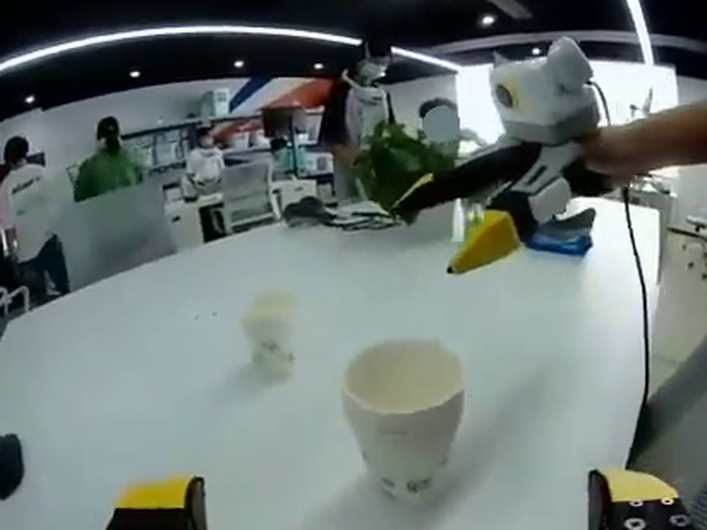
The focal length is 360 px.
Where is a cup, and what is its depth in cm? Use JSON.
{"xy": [405, 383], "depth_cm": 23.8}
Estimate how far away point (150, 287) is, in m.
0.721
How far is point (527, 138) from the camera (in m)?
0.257
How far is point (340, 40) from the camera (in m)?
3.796
